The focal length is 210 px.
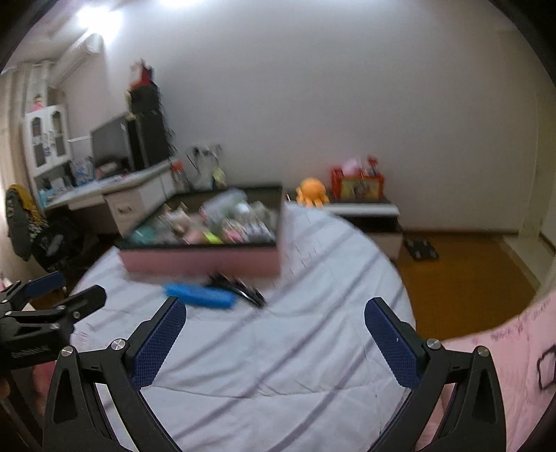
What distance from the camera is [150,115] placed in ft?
3.400

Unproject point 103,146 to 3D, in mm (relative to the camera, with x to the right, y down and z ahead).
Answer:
(-1365, -737, 1190)

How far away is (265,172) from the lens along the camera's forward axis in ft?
4.644

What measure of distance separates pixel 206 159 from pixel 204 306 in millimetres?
1352

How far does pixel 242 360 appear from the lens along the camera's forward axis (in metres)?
0.183

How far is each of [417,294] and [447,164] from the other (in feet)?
3.481

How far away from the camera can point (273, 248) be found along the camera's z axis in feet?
0.868

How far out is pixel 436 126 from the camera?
1.070 m

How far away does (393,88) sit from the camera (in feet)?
3.289

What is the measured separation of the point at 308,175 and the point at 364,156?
419 millimetres

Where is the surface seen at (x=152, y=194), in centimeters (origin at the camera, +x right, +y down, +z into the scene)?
(-72.4, -26.4, 112.3)

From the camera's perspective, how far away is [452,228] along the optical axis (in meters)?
1.463

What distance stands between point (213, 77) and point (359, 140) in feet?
3.504

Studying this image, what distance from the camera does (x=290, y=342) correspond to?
7.72 inches

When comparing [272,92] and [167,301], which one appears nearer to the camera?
[167,301]

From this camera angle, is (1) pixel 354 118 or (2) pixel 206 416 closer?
(2) pixel 206 416

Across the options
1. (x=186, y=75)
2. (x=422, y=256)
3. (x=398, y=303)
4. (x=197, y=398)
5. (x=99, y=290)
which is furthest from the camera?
(x=422, y=256)

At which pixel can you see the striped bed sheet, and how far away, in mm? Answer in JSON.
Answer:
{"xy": [278, 364], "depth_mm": 176}
